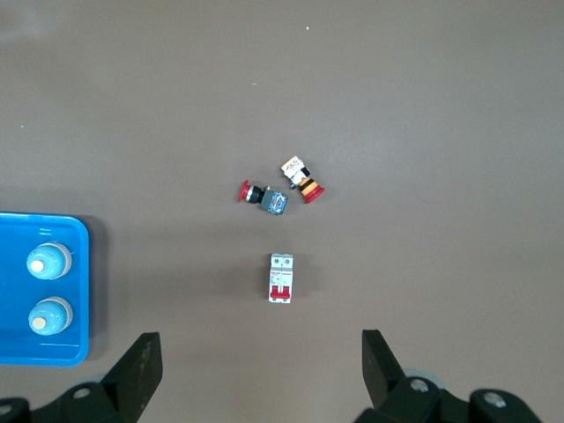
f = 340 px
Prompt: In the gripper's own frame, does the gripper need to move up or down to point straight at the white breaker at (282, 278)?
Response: down

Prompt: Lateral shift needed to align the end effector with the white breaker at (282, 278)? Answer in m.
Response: right: 0.012 m

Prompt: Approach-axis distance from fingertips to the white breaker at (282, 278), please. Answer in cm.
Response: 36.5 cm

